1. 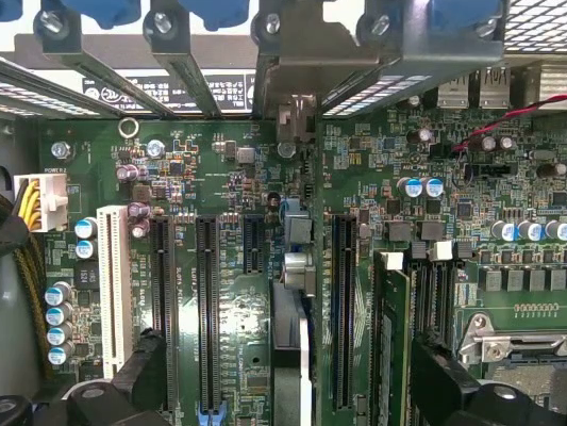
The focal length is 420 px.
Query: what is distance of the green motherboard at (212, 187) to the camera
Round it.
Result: 0.19 m
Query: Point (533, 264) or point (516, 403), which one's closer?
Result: point (516, 403)
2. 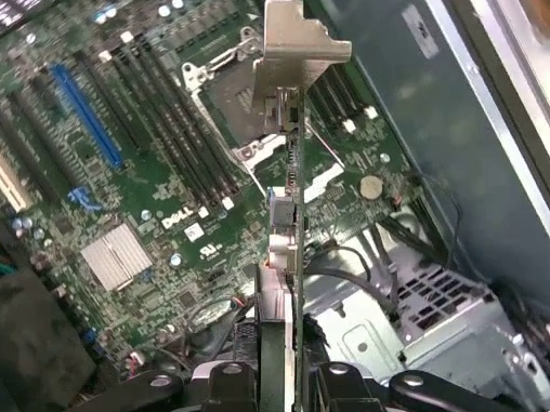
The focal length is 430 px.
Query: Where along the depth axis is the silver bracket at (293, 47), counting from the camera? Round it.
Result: 0.12 m
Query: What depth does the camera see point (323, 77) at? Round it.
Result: 0.35 m
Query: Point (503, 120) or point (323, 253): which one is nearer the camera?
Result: point (503, 120)
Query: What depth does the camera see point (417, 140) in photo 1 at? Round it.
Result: 0.18 m
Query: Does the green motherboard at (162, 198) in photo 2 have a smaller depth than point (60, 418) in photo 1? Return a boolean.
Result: false
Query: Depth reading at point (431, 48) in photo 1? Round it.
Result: 0.08 m
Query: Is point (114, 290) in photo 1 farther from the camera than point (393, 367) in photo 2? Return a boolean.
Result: false
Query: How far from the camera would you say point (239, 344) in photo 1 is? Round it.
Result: 0.20 m
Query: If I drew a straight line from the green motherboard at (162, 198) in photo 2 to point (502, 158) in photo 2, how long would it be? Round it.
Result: 0.24 m
